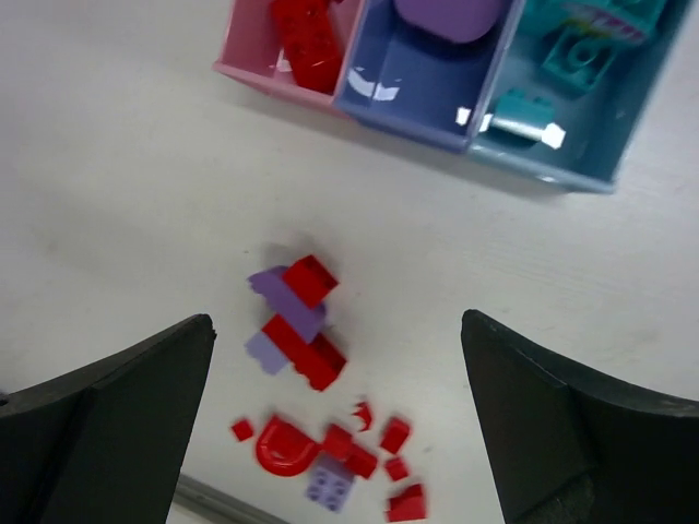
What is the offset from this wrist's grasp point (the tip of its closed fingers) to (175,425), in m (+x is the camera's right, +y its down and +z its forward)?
(-0.043, 0.024, -0.033)

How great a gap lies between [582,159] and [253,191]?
0.227 meters

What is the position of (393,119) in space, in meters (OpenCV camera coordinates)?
(0.022, -0.076, 0.225)

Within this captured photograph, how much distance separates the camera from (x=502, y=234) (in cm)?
29.4

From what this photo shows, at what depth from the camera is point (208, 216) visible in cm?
33.9

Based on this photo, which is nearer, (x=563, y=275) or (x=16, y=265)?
(x=563, y=275)

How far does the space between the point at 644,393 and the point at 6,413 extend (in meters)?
0.108

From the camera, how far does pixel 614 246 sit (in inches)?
11.06

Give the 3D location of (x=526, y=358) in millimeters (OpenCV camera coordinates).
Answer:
(40, 21, 97)

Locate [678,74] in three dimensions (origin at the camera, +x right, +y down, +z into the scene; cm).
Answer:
(19.8, -11.5, 25.8)

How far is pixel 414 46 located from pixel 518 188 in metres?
0.117

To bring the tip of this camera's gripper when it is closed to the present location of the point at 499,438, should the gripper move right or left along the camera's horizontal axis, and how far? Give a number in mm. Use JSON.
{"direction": "right", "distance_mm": 44}

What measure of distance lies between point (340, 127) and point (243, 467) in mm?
294

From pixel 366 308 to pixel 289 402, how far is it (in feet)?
0.340

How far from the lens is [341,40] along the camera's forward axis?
26.6 centimetres

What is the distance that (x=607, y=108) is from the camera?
0.253 metres

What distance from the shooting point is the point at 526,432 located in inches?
3.70

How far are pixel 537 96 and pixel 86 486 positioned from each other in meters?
0.295

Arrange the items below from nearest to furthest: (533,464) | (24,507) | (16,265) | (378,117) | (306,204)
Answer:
1. (24,507)
2. (533,464)
3. (378,117)
4. (306,204)
5. (16,265)

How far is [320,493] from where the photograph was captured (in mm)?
334

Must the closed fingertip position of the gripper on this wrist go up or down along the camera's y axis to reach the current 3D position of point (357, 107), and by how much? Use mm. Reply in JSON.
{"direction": "up", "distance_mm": 102}

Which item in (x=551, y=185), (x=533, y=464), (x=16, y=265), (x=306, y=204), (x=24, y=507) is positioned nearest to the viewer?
(x=24, y=507)

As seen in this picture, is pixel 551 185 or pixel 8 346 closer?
pixel 551 185

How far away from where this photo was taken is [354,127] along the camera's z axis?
30.4 centimetres

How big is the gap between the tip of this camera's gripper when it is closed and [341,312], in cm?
18.0

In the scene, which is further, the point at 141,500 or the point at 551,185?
the point at 551,185

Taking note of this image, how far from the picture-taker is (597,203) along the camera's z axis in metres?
0.279
